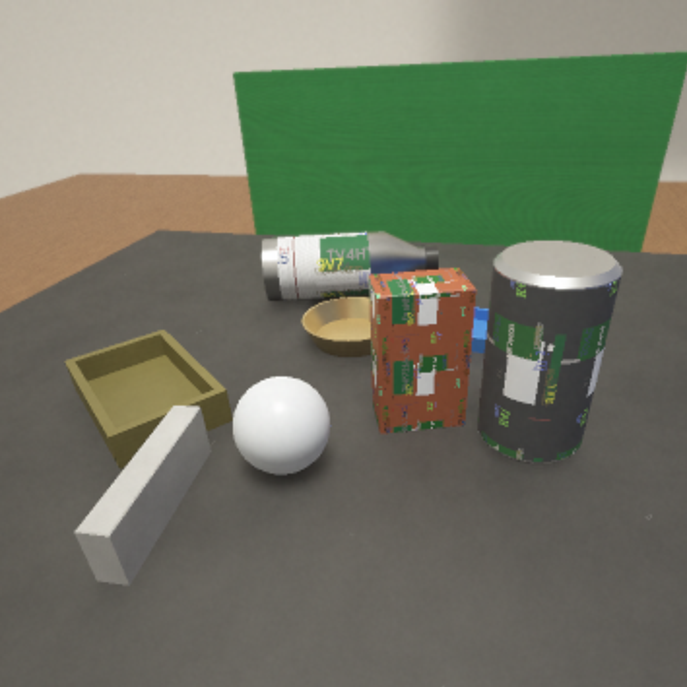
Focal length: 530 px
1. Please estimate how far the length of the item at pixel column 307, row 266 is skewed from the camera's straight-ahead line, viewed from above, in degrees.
89°
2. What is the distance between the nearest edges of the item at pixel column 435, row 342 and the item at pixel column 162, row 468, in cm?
11.3 cm
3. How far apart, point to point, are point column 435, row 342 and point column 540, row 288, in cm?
7.7 cm
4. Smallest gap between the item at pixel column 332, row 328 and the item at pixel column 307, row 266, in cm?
2.8 cm
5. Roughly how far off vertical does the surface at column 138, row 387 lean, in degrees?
90°
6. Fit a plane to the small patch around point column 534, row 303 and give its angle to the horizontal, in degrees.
90°
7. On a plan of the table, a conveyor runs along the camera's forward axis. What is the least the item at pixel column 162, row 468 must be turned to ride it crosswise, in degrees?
79°
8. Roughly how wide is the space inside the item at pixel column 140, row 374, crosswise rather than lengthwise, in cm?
6.8 cm
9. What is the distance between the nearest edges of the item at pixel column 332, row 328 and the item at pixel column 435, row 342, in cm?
6.1 cm
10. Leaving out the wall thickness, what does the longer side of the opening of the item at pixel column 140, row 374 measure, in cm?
11.1 cm
